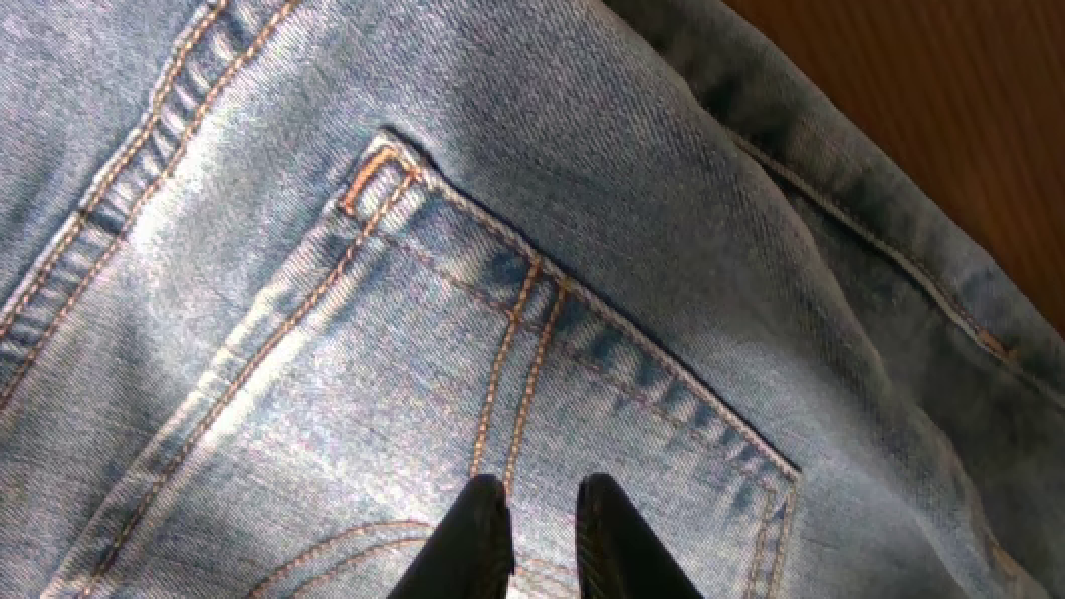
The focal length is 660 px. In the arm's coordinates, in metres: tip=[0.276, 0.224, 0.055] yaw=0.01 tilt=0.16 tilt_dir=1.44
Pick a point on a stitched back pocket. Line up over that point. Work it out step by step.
Stitched back pocket: pixel (497, 358)
Where the gripper would land: (536, 417)
Error right in the image ≈ -0.007 m
Error up in the image ≈ 0.013 m
Image right, in the arm's axes = (cos(yaw), sin(yaw)) = (cos(0.01), sin(0.01)) = (1.000, 0.010)
Image up, in the arm's axes = (-sin(yaw), cos(yaw)) = (-0.010, 1.000)
Move = error right · image right + error up · image up = -0.007 · (1.000, 0.010) + 0.013 · (-0.010, 1.000) = (-0.007, 0.013) m
Goal = tip + move = (0.276, 0.224) + (-0.007, 0.013) = (0.269, 0.237) m
Distance to move = √((-0.007)² + 0.013²) = 0.015 m
Lined up before the move (within 0.02 m)? 0.015 < 0.02, so yes
